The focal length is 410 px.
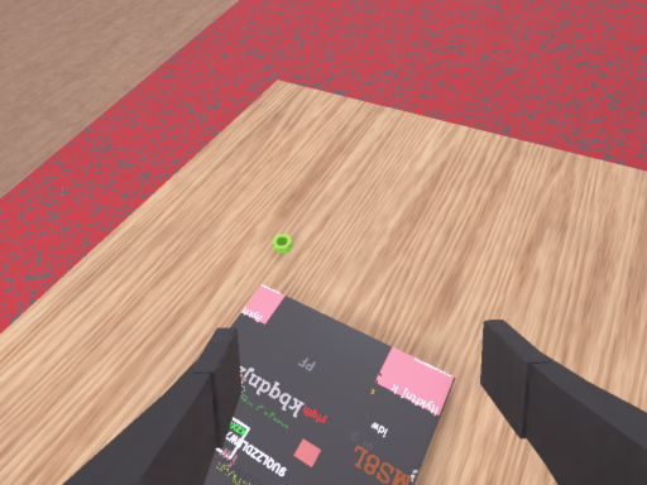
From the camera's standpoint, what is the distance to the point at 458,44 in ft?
1.535

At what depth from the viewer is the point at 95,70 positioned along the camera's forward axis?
94.08 inches

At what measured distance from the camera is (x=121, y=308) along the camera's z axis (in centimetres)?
28.6

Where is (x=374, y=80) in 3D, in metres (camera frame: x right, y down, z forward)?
(0.055, -0.175, 0.439)

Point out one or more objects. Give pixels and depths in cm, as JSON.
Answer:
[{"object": "nut", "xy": [283, 248], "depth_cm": 29.7}]

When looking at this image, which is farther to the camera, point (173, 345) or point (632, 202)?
point (632, 202)

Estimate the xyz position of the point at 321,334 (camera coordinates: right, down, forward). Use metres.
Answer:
(-0.001, 0.056, 0.248)

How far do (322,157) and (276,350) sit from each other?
0.618 ft

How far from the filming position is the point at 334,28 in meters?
0.520

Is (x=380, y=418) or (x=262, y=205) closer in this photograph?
(x=380, y=418)

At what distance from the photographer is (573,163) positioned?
13.09 inches

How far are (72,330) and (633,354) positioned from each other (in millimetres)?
354

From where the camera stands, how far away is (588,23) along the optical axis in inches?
18.53

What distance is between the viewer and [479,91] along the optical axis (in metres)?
0.409

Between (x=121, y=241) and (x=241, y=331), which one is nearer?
(x=241, y=331)

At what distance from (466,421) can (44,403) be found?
0.820ft

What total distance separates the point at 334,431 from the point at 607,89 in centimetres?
40.6

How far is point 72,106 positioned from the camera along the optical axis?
2.163 m
